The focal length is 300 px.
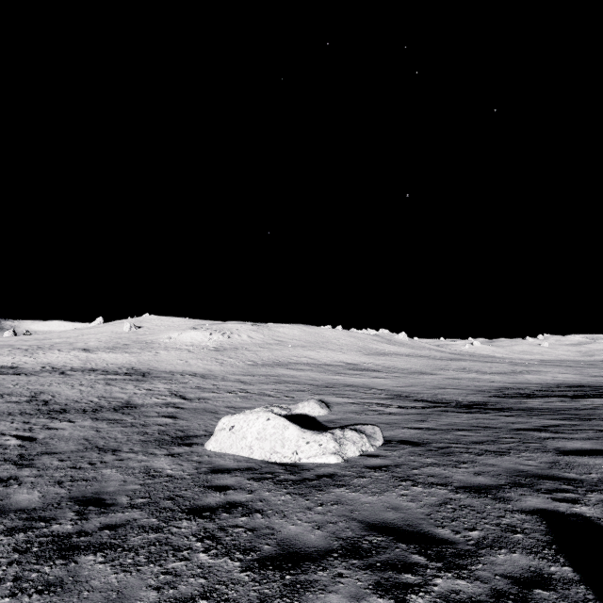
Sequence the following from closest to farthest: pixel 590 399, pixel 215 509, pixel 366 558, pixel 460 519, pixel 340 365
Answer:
pixel 366 558 → pixel 460 519 → pixel 215 509 → pixel 590 399 → pixel 340 365

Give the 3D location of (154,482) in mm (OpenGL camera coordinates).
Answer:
(-3336, -4103, -6820)

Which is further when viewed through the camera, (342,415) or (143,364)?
(143,364)

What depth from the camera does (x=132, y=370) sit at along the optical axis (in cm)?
3180

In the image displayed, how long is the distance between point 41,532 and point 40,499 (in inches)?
68.4

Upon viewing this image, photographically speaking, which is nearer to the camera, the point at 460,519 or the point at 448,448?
the point at 460,519

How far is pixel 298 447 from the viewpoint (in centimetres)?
829

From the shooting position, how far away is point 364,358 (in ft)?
164

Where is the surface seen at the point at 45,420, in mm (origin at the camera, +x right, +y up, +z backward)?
(-10692, -4982, -12602)

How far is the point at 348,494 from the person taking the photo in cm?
585

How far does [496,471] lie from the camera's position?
6.74m

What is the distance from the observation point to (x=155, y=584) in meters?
3.53

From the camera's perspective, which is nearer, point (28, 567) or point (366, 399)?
point (28, 567)

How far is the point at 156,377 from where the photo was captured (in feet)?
90.6

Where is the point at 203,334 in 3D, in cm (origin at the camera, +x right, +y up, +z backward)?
(-1888, -629, -5838)

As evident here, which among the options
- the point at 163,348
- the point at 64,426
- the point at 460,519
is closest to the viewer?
the point at 460,519

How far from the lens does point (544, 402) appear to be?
17703 mm

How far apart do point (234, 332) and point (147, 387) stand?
39.5 metres

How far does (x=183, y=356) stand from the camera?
145 feet

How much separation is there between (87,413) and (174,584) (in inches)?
540

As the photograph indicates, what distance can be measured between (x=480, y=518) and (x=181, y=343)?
54818 mm

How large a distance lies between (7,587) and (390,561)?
4.60 m

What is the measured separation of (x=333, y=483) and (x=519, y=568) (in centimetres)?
349
